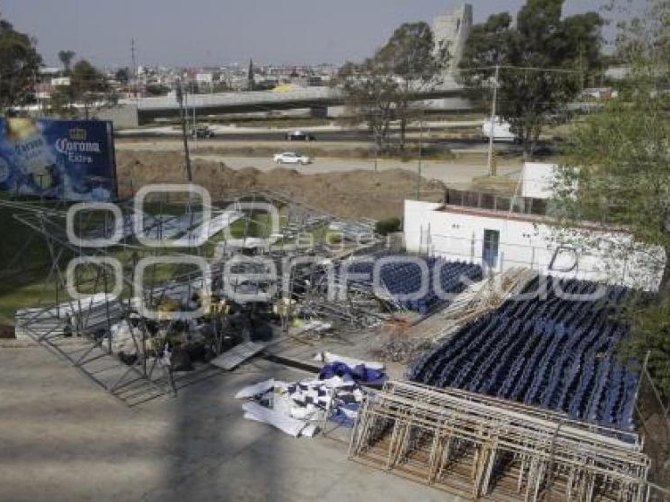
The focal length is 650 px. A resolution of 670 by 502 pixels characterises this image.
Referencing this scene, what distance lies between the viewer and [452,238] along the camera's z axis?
25.3 m

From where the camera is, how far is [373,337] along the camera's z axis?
18128 mm

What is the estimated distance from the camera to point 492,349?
53.1 ft

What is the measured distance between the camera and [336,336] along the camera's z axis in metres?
18.1

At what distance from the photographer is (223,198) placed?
117ft

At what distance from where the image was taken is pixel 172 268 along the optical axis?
2385 cm

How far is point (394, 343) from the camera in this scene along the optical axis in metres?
17.2

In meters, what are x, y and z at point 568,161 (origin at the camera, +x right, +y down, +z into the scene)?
(5.67, -2.17, 15.97)

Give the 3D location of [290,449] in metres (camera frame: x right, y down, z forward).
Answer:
(-0.84, 3.77, 12.38)

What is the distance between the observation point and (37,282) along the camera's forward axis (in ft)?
73.0

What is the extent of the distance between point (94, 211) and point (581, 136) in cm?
2303

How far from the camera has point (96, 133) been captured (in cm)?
2873

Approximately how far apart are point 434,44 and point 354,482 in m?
62.3

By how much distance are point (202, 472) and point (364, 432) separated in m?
3.02

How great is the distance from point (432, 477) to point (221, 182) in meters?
31.3

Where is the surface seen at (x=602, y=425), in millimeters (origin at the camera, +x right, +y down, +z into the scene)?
(4826, 3158, 11896)

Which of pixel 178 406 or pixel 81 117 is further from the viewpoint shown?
pixel 81 117

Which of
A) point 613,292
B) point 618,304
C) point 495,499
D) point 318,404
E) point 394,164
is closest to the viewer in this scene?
point 495,499

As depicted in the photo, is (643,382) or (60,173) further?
(60,173)

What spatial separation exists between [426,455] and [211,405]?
15.6ft

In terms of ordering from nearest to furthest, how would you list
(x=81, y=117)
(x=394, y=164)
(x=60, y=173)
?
(x=60, y=173) → (x=394, y=164) → (x=81, y=117)

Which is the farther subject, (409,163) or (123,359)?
(409,163)

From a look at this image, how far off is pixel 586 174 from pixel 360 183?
83.5 ft
